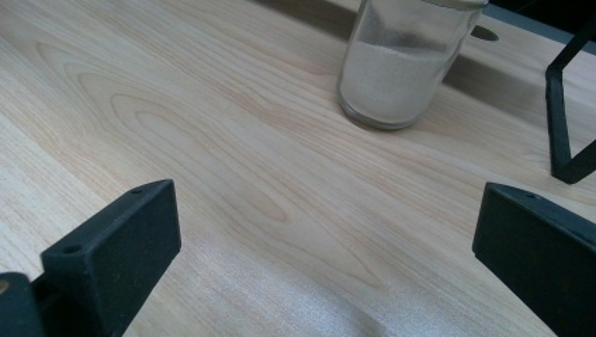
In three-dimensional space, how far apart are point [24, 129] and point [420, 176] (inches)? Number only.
6.1
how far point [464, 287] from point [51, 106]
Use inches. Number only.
6.6
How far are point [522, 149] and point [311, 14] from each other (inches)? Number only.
6.7
